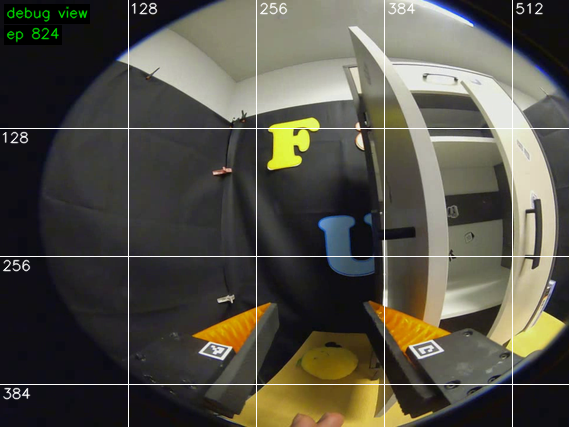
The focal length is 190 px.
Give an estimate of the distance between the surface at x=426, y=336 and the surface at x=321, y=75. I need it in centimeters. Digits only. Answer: 156.5
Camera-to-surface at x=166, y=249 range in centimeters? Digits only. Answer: 61.2
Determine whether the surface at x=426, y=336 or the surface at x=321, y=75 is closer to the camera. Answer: surface at x=426, y=336
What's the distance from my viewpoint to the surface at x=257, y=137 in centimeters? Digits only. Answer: 99.3
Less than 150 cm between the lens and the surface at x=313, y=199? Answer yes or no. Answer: Yes.
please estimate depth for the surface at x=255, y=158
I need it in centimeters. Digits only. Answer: 96.8
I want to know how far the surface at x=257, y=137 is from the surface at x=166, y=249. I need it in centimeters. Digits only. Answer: 79.4
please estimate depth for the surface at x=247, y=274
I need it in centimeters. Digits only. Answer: 89.5
